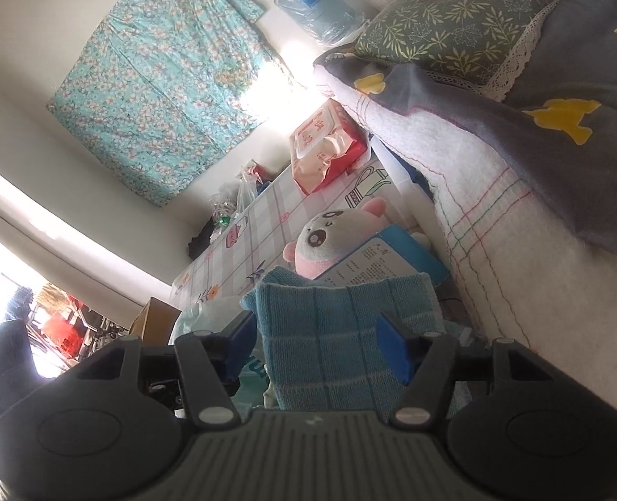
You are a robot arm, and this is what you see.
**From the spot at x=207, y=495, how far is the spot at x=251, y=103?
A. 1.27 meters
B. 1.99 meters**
B

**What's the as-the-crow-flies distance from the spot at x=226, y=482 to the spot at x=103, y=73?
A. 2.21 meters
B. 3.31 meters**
A

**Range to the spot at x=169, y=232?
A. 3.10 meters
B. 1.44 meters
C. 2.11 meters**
C

